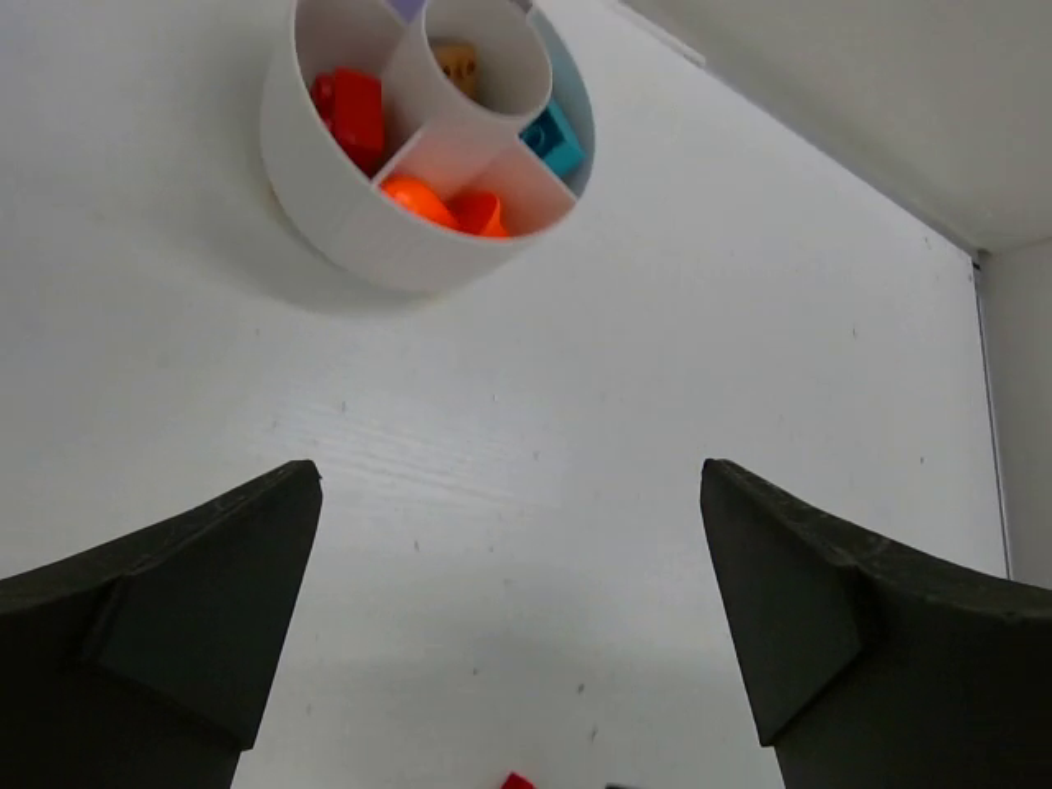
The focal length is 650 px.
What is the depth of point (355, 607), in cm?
30.9
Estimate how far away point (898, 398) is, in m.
0.626
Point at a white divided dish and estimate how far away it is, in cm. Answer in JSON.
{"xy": [457, 143], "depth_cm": 27.9}
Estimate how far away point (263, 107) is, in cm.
28.5
